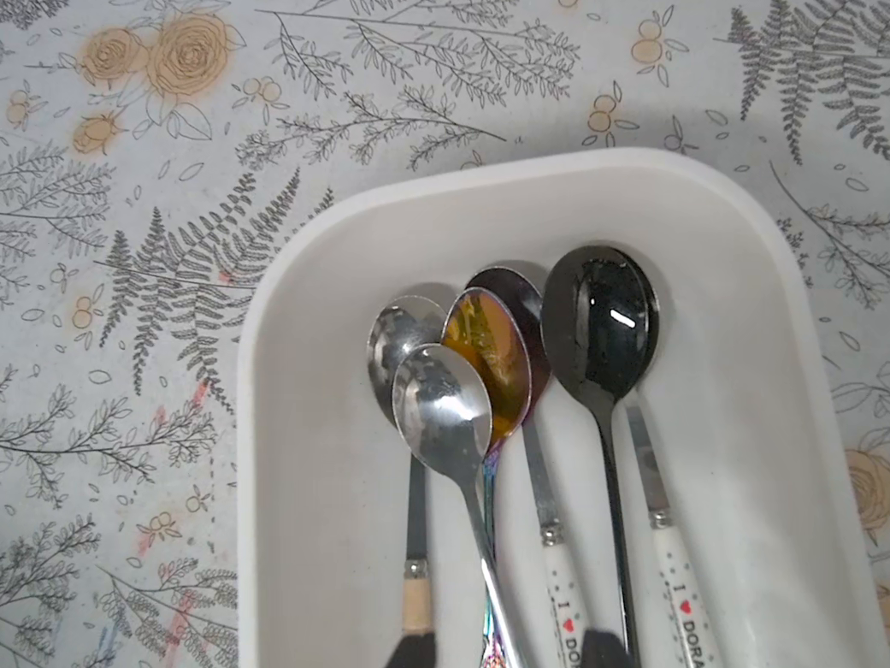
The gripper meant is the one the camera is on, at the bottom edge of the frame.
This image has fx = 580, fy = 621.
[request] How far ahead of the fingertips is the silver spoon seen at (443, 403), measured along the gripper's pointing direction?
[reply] 11.1cm.
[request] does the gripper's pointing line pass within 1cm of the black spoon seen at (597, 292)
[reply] no
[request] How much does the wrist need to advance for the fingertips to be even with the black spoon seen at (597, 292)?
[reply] Close to 12.8cm.
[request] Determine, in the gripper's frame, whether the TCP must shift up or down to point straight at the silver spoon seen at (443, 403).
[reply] Move down.
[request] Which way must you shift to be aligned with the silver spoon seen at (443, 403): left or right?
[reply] Left, I think.
